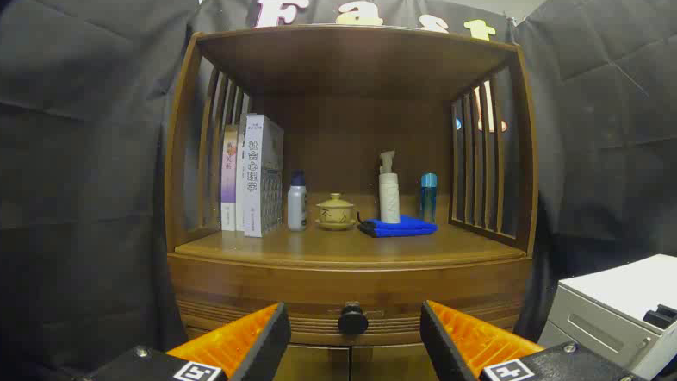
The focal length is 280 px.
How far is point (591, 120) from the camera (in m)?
0.798
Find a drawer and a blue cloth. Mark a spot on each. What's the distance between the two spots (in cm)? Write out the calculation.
Drawer: pixel (574, 319), depth ≈ 38.2 cm
Blue cloth: pixel (413, 226), depth ≈ 54.1 cm
Difference in the image plane ≈ 40.7 cm
Depth difference = 54.1 − 38.2 = 15.9 cm
Distance = √(difference in the image plane² + depth difference²) = √(40.7² + 15.9²) = 43.7 cm
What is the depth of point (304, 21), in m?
1.167
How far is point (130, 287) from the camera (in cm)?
64.3
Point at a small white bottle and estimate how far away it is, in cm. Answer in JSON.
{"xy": [298, 191], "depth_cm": 55.3}
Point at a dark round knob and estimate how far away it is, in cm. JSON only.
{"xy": [351, 316], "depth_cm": 29.5}
